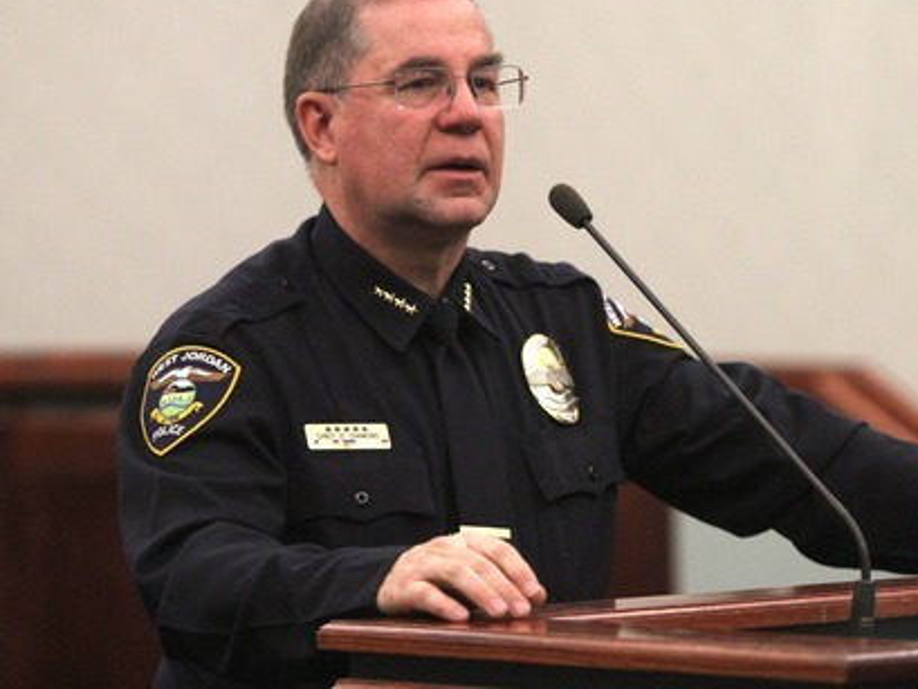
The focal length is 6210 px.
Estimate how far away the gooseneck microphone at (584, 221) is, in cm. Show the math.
Edge pixels: (555, 183), (873, 625)
Actual size parallel to the image plane ≈ 39.5 cm
Size in the image = √((873 - 555)² + (625 - 183)²) = 545 px
Distance = focal length · actual size / size in the image = 6210 · 39.5 / 545 = 450.1 cm
